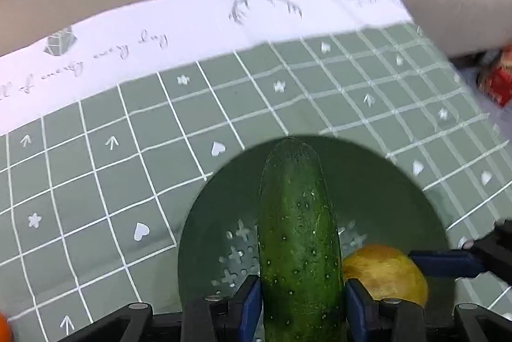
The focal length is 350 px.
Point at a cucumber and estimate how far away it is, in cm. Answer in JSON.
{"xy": [301, 245], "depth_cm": 13.8}
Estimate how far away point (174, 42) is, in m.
0.370
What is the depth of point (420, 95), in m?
0.428
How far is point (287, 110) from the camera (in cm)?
36.2
